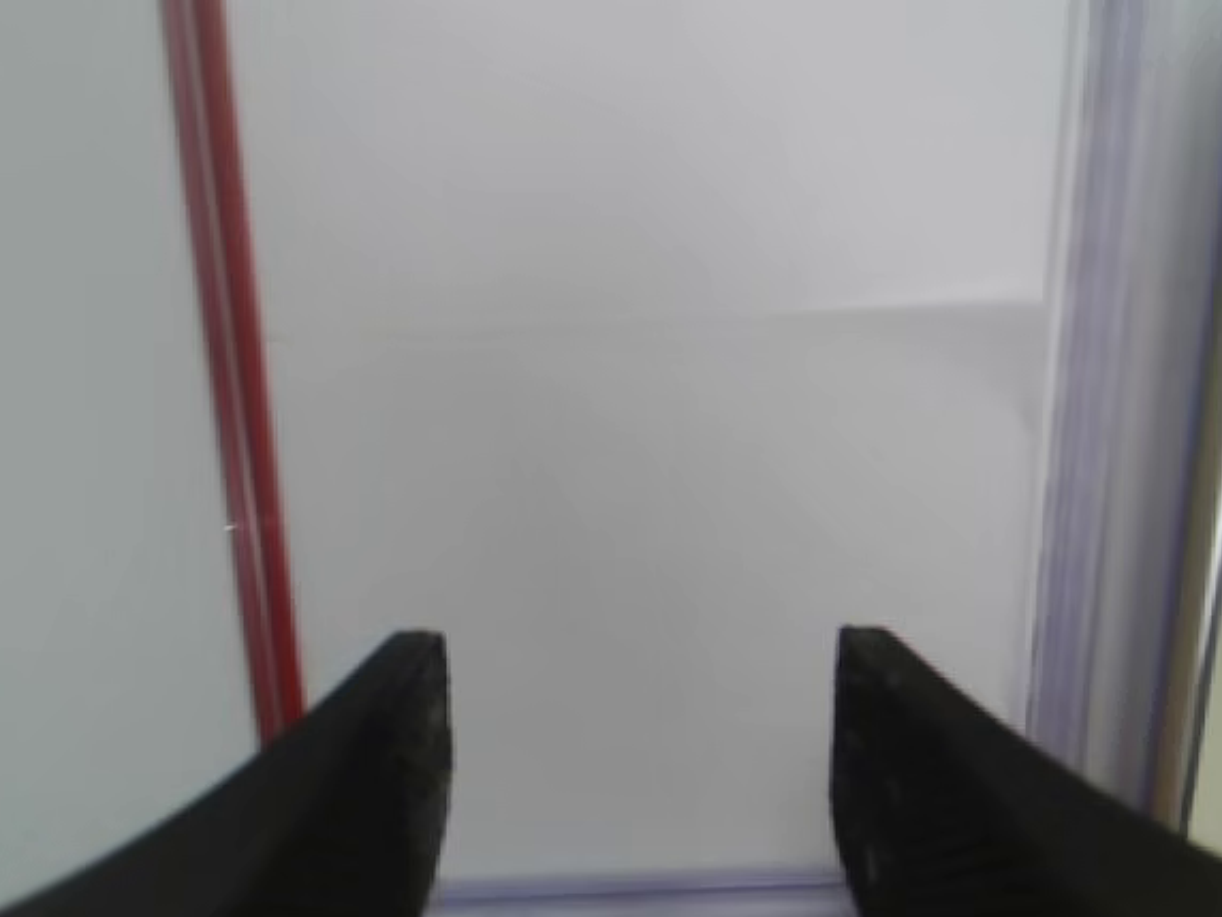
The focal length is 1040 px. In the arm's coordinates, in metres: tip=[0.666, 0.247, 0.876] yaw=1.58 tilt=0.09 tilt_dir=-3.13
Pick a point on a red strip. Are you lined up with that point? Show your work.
Red strip: at (197, 43)
Where the gripper would land: (635, 469)
Offset right in the image ≈ -0.079 m
Offset up in the image ≈ 0.080 m
Image right, in the arm's axes = (cos(yaw), sin(yaw)) = (cos(1.58), sin(1.58)) = (-0.009, 1.000)
Image up, in the arm's axes = (-sin(yaw), cos(yaw)) = (-1.000, -0.009)
Move = offset right × image right + offset up × image up = -0.079 × (-0.009, 1.000) + 0.080 × (-1.000, -0.009) = (-0.079, -0.080) m
Target = tip + move = (0.666, 0.247) + (-0.079, -0.080) = (0.587, 0.167) m
Distance to move = √((-0.079)² + (-0.080)²) = 0.112 m
Lined up (within 0.02 m)? 0.112 ≥ 0.02, so no
